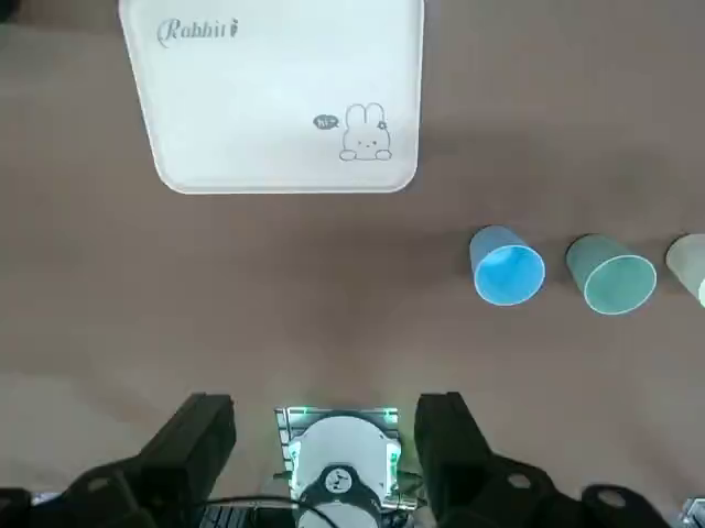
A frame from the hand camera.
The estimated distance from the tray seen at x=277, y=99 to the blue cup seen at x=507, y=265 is 34 centimeters.
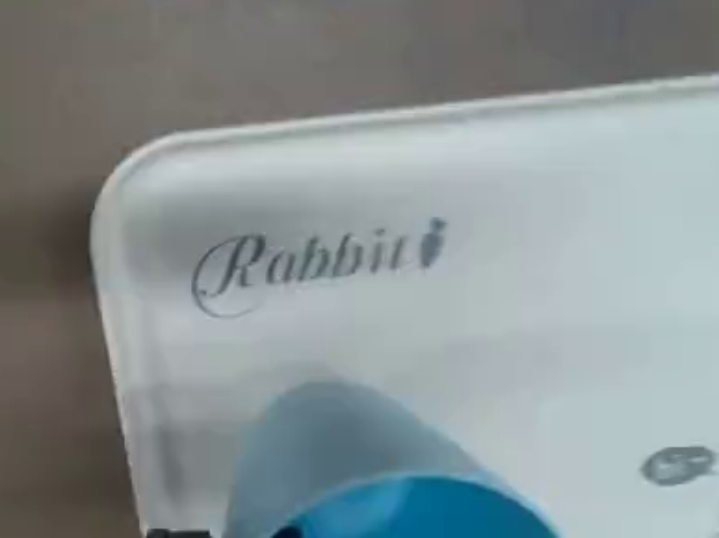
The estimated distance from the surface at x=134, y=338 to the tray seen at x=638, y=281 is 18 centimeters.
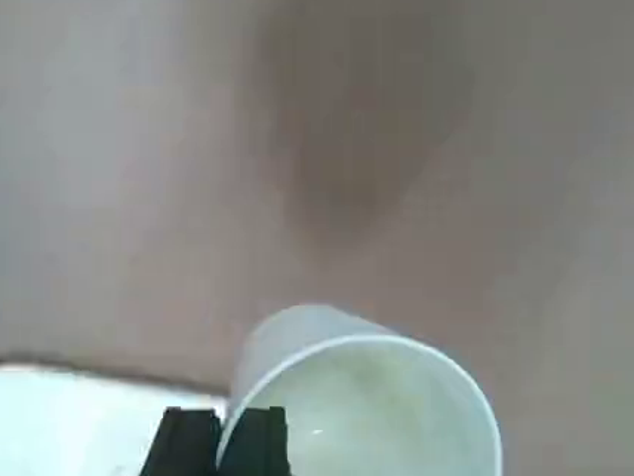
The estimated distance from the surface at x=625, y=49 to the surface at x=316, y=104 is 17 centimeters.
